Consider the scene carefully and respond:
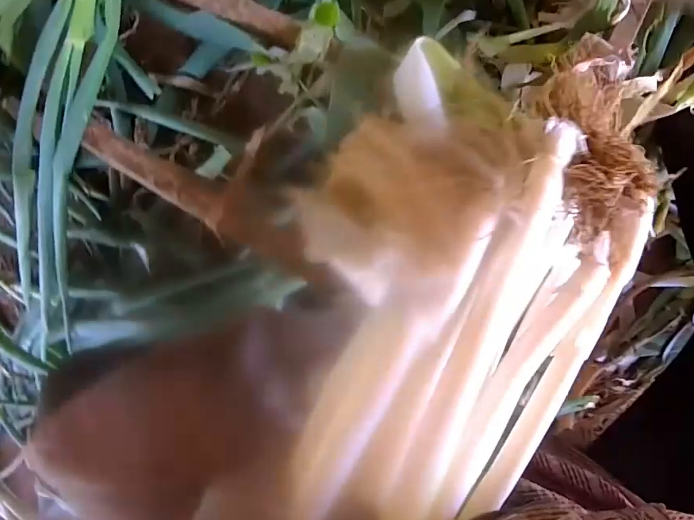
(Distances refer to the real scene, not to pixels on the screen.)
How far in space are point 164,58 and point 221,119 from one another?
0.479 feet

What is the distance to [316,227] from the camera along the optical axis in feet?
0.810

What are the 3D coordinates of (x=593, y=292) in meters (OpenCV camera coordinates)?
(0.149, 0.021, 0.270)

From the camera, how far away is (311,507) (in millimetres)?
227

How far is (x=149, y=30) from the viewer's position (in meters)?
0.673

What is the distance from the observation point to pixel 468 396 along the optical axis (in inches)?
9.52

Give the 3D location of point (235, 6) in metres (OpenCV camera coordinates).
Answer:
(-0.107, -0.225, 0.388)

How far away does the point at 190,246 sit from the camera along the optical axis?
71.4 centimetres

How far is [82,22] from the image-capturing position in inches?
13.75

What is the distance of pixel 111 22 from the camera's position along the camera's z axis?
14.03 inches

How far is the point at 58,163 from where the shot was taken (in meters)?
0.414

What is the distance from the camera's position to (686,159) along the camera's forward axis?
0.454m

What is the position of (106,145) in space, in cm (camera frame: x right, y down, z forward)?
(-22.9, -10.4, 40.9)

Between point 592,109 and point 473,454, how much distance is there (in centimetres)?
27.8
